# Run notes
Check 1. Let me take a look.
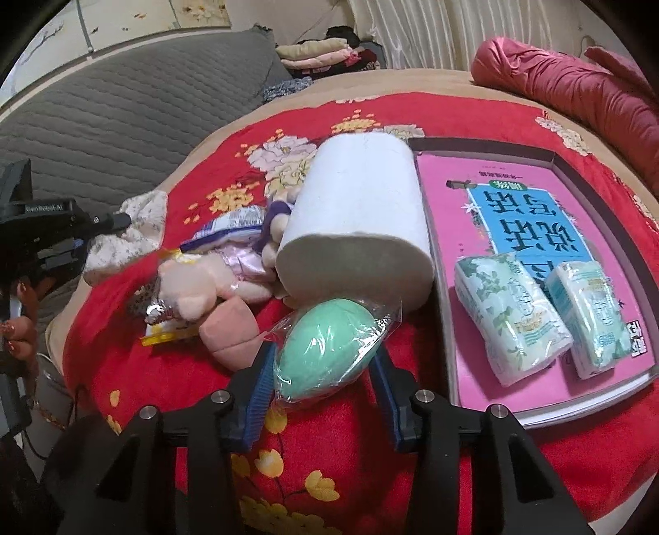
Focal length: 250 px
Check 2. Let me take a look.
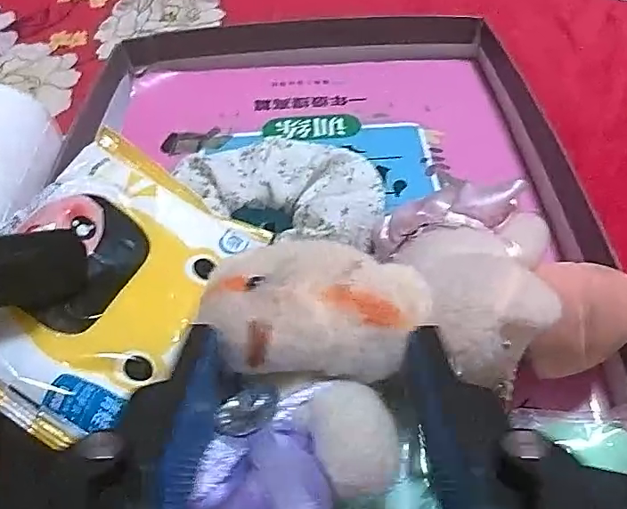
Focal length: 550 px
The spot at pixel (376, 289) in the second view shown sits 4.8 inches from the camera.
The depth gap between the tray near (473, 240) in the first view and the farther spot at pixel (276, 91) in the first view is 36.4 inches.
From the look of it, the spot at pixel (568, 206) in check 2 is 8.5 inches from the camera.
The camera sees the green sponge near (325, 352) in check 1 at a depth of 4.3 inches.
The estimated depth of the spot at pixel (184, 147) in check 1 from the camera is 28.0 inches.
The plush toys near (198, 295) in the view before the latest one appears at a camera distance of 5.9 inches.
